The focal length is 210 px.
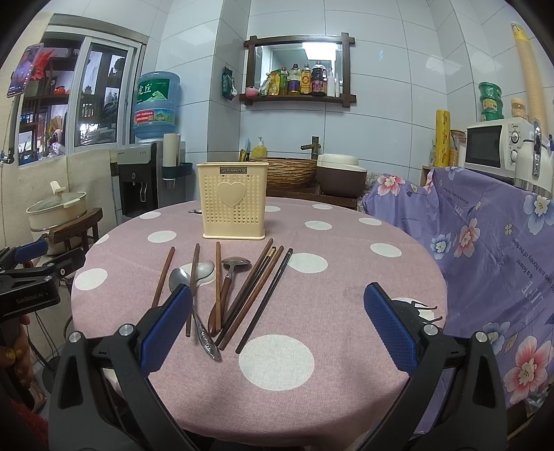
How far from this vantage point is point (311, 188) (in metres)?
1.07

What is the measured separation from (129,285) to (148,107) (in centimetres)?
100.4

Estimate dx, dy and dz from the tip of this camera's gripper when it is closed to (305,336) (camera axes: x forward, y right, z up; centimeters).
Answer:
(7.1, 2.9, -8.1)

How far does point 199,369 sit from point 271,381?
6.5 centimetres

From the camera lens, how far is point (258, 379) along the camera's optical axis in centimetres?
14.7

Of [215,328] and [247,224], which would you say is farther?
[247,224]

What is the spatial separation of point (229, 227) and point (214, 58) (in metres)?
1.08

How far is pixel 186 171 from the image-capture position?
3.351 ft

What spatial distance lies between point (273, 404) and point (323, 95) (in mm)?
1356

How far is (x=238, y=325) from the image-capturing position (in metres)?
0.21

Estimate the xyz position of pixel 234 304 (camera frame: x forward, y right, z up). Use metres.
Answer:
(0.237, -0.051, -0.096)

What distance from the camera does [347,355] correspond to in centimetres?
17.2

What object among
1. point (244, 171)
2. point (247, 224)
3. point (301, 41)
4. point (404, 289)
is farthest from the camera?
point (301, 41)

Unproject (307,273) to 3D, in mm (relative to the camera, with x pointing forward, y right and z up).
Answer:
(323, 47, -77)

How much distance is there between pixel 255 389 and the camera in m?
0.14

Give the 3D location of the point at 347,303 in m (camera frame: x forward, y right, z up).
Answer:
(0.250, 0.090, -0.102)

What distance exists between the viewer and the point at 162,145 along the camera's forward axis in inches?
35.32

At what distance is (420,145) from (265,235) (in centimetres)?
126.9

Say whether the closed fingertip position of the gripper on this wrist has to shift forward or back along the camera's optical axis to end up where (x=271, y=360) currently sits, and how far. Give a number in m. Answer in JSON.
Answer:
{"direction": "forward", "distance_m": 0.040}

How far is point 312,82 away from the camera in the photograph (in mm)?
1074

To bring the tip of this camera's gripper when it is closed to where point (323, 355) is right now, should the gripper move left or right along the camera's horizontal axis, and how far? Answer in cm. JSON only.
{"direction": "right", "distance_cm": 4.4}

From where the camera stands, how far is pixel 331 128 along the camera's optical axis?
1.23 meters

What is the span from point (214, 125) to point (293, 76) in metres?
0.59

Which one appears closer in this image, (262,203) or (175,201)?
(262,203)

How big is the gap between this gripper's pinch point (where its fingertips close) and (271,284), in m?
0.16

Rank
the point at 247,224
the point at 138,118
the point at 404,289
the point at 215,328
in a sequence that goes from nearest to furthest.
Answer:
1. the point at 215,328
2. the point at 404,289
3. the point at 247,224
4. the point at 138,118

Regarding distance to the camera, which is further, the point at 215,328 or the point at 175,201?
the point at 175,201
